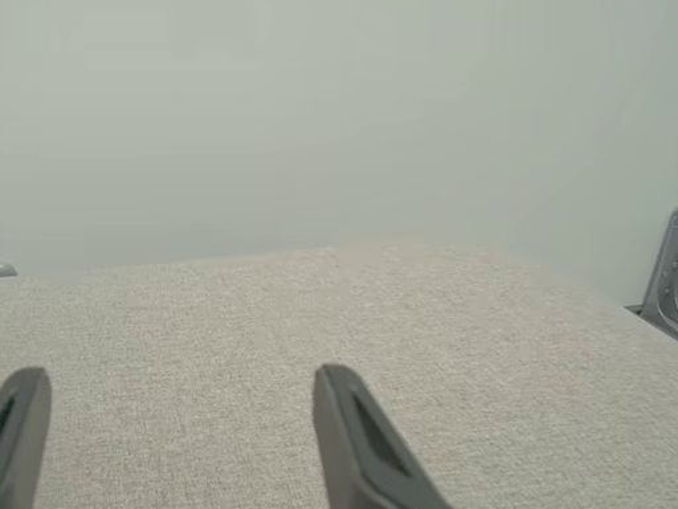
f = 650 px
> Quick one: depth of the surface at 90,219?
approx. 29.7 in
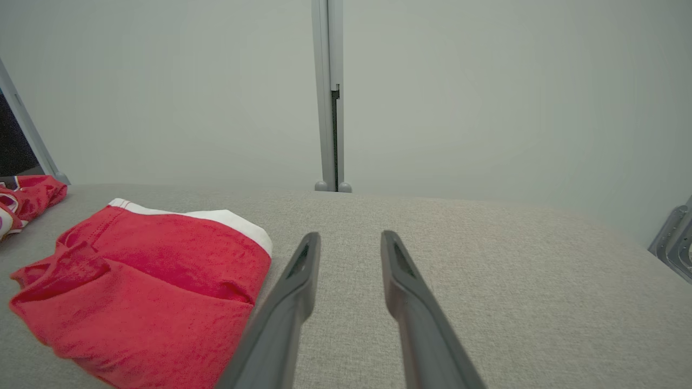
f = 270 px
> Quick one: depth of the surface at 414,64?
approx. 23.9 in
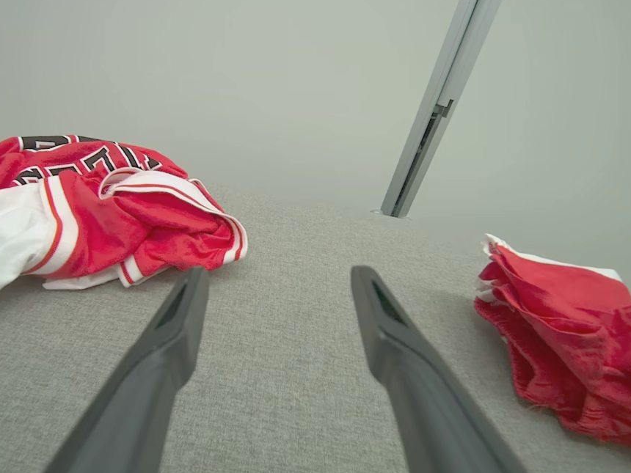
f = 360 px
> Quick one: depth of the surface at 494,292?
approx. 10.4 in
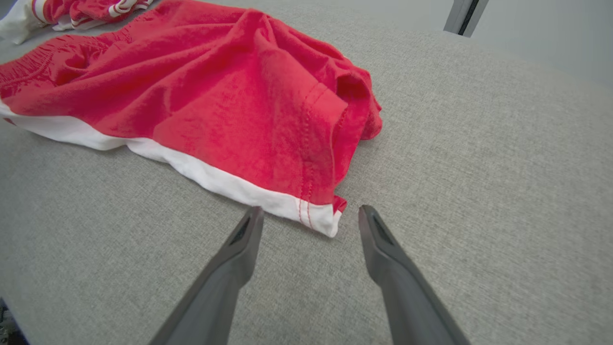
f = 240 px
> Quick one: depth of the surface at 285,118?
approx. 4.2 in
